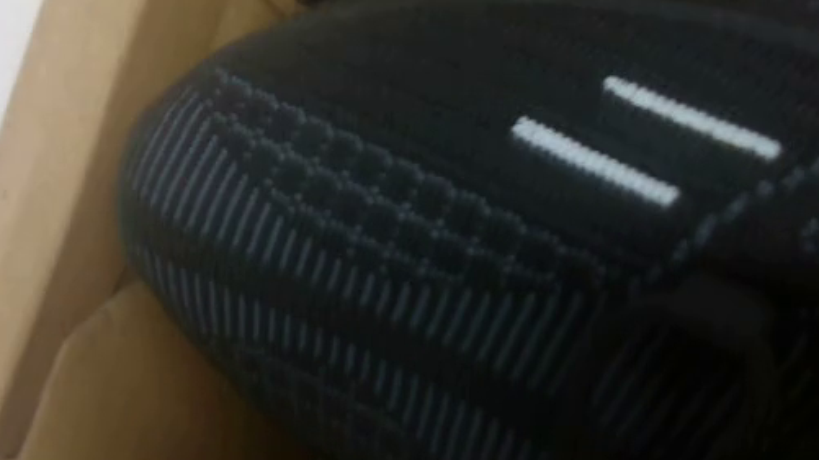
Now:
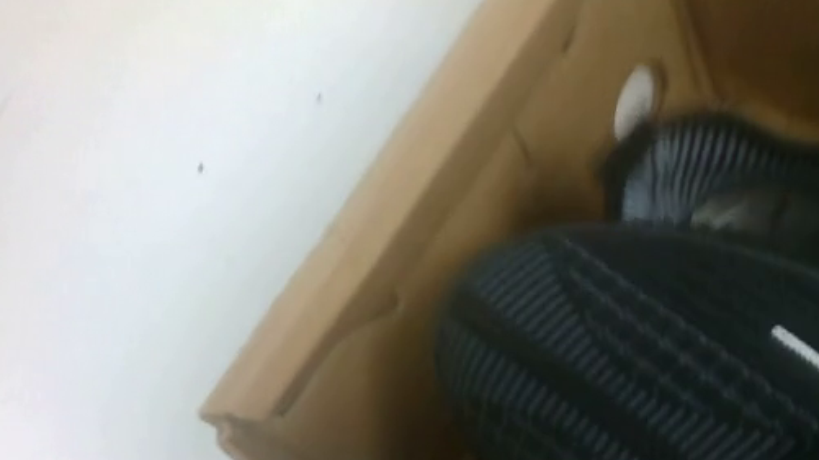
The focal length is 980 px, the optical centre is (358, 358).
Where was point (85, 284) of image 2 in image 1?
out of view
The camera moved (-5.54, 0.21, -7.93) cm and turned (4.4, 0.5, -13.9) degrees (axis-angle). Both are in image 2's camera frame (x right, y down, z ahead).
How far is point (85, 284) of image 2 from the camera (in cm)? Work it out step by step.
Match in image 1: out of view, so can't triangulate
Depth ≈ 52.7 cm
